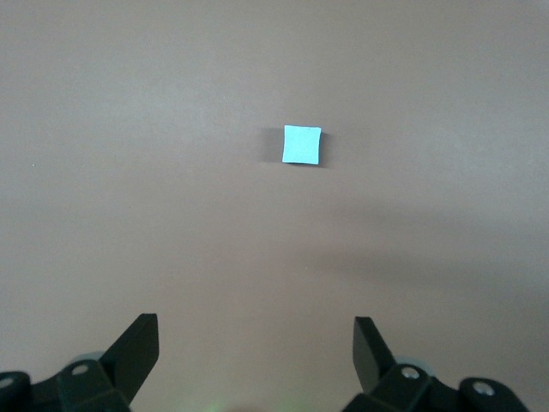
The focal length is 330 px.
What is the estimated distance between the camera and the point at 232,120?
0.599 m

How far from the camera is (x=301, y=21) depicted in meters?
0.570

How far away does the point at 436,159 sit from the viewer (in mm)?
595

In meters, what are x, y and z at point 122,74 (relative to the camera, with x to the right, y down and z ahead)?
(-0.279, -0.244, 0.594)

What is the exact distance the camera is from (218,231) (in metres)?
0.628

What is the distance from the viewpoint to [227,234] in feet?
2.063

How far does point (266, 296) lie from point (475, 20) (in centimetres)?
61.2

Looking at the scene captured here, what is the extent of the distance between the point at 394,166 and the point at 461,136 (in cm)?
12.9

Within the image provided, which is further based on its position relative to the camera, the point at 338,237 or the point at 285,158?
the point at 338,237

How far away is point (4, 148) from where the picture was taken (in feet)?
2.036

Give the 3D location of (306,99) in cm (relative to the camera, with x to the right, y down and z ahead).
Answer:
(5.2, -19.6, 58.9)

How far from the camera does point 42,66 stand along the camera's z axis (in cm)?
59.7

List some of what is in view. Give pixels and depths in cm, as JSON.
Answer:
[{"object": "blue block", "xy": [303, 144], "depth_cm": 53.8}]

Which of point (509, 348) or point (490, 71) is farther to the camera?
point (509, 348)

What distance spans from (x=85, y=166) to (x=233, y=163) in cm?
28.1

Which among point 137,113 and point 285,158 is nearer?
point 285,158

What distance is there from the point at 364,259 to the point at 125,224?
0.460 metres

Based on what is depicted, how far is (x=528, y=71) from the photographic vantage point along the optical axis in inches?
22.35
